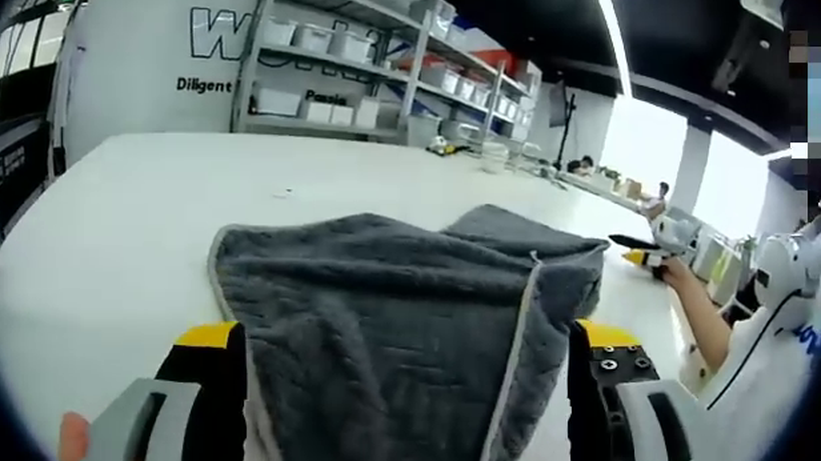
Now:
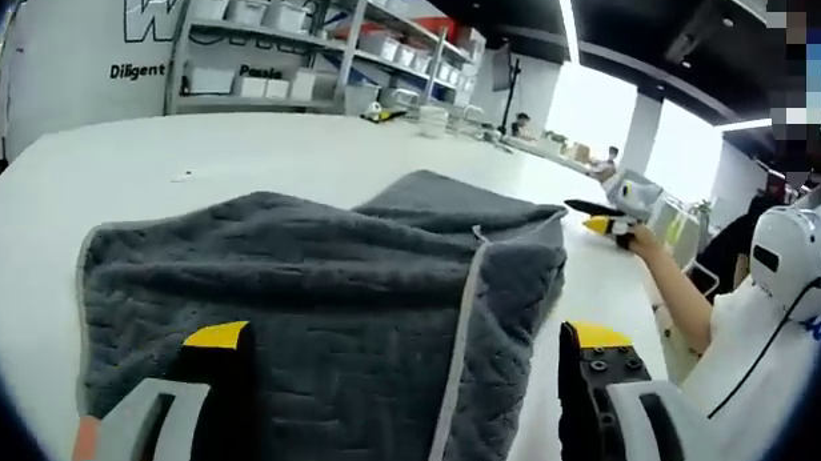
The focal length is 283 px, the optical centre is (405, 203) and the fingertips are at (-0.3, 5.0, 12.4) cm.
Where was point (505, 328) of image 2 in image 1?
[552, 322]
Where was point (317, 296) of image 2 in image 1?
[422, 290]
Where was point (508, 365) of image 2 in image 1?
[553, 345]
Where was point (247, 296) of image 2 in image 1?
[370, 287]
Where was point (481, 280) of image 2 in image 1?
[536, 288]
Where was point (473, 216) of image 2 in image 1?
[530, 244]
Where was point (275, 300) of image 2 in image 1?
[389, 290]
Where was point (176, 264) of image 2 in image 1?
[307, 260]
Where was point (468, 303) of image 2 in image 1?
[526, 303]
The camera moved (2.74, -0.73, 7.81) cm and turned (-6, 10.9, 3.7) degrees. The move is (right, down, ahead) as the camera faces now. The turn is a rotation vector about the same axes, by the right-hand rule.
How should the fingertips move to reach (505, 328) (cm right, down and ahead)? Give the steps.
Same point in image 1: (552, 322)
Lens distortion: too large to triangulate
Estimated depth ≈ 16.8 cm
Right of the camera ≈ 6.7 cm
Down from the camera ≈ 8.4 cm
Offset = (right, down, depth) - fingertips = (6.7, 8.4, 16.8) - (-0.3, 5.0, 12.4) = (7.0, 3.4, 4.4) cm
Between the fingers? no
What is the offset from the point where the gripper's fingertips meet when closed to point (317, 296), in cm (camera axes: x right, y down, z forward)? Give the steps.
Same point in image 1: (422, 290)
Lens distortion: too large to triangulate
Estimated depth ≈ 16.2 cm
Right of the camera ≈ -5.4 cm
Down from the camera ≈ 5.7 cm
Offset = (right, down, depth) - fingertips = (-5.4, 5.7, 16.2) - (-0.3, 5.0, 12.4) = (-5.1, 0.7, 3.8) cm
Between the fingers? no
